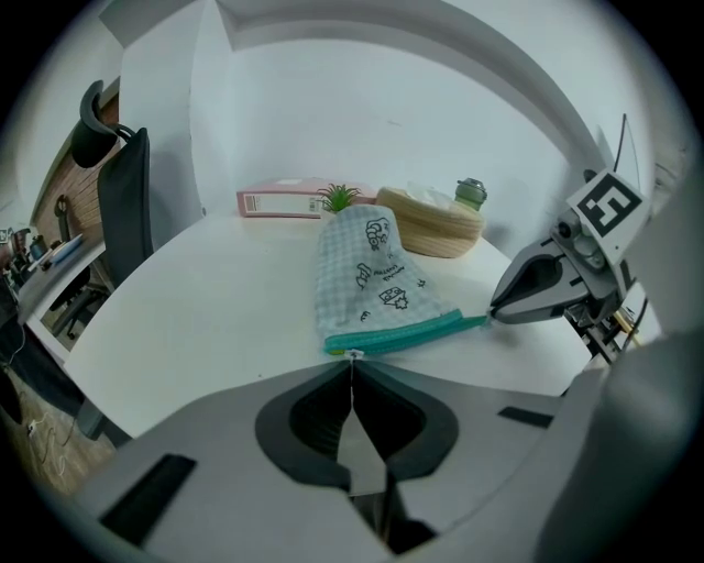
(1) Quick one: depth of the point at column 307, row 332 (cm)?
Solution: 13.8 cm
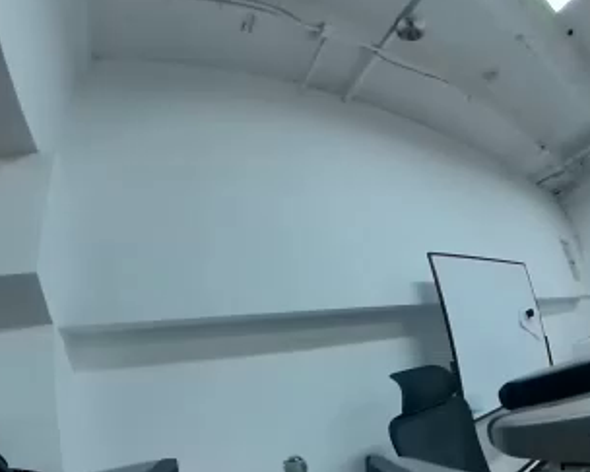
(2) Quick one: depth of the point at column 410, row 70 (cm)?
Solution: 218.6 cm
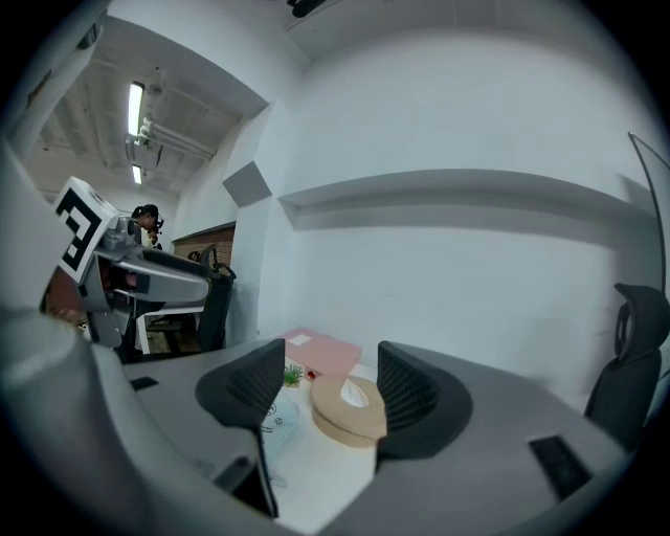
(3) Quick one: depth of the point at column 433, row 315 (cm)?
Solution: 53.9 cm
